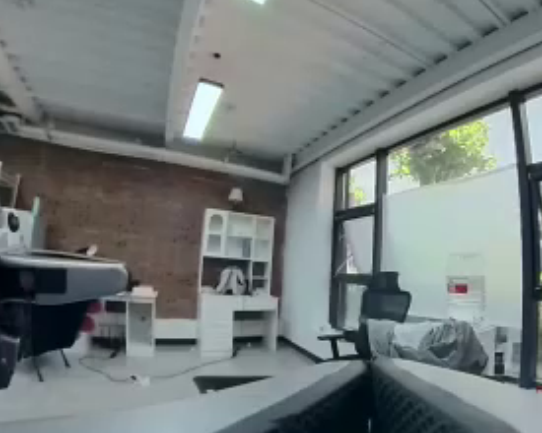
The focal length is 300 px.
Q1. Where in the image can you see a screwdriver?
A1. Not visible.

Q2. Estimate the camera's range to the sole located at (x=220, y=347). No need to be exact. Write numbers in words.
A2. Sole not visible.

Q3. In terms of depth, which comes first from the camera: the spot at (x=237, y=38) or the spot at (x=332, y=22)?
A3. The spot at (x=332, y=22).

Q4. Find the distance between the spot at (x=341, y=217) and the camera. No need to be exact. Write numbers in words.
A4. Four hundred twenty-one centimetres.

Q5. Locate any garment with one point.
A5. (x=426, y=341)

